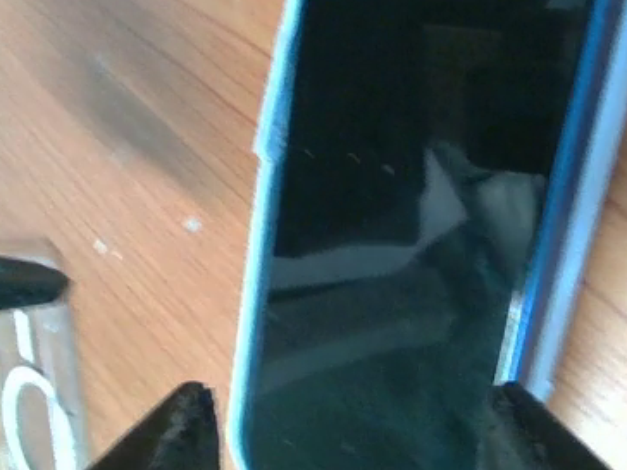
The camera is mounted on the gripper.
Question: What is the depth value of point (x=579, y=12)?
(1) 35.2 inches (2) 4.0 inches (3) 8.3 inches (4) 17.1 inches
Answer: 2

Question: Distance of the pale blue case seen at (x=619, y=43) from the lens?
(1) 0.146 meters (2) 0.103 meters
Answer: 2

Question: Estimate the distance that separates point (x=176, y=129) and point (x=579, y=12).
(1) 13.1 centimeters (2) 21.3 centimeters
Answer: 1

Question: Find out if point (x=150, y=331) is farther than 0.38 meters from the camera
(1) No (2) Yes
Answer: 1

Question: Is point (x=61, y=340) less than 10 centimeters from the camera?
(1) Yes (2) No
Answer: 2

